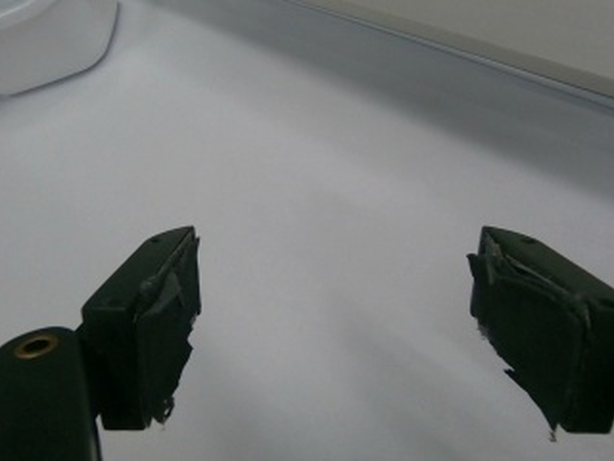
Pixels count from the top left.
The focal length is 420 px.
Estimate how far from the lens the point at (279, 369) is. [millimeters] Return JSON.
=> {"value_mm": 182}
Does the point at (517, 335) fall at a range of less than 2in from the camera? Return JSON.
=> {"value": false}
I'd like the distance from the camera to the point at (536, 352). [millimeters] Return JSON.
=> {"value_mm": 79}
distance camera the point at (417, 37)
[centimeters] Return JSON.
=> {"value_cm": 24.1}
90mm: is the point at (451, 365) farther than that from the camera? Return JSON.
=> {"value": true}
